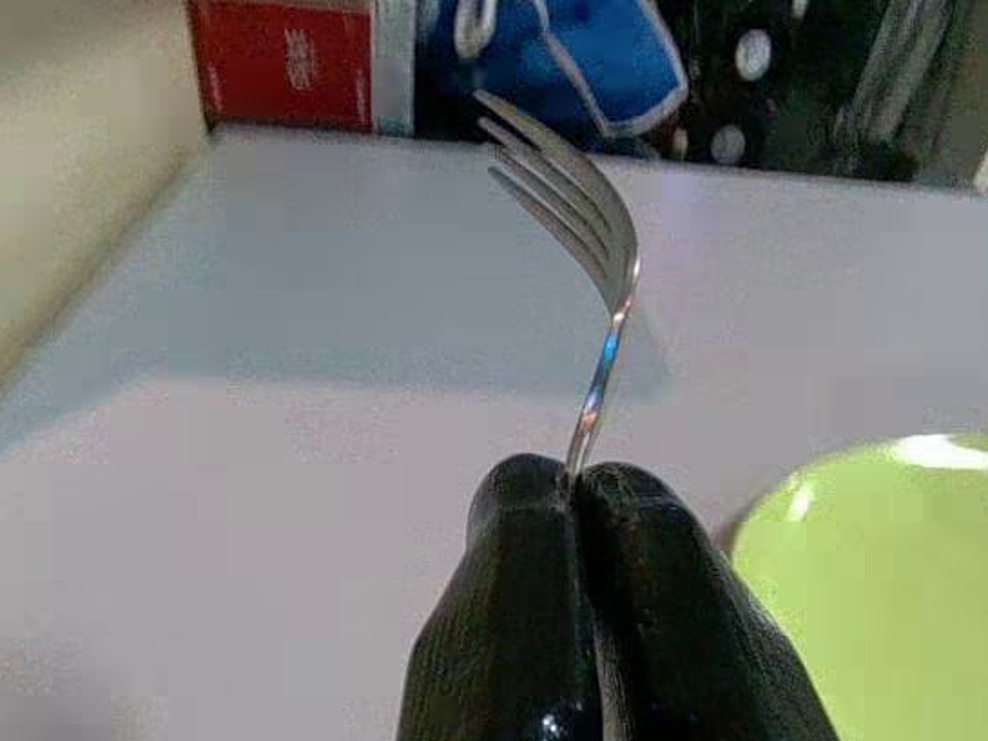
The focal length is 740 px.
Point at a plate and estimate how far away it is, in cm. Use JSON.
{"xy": [925, 562], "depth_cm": 25.9}
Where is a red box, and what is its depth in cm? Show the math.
Position in the image: (276, 62)
Endpoints: (200, 65), (370, 65)
Size in pixels = 370 - 200 = 170 px
True size: about 14.2 cm
Distance from the camera = focal length * true size / size in pixels = 740 * 14.2 / 170 = 61.8 cm
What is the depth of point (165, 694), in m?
0.197
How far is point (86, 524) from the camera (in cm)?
24.4
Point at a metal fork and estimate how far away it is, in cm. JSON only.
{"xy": [586, 198], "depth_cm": 12.7}
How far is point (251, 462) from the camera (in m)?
0.276
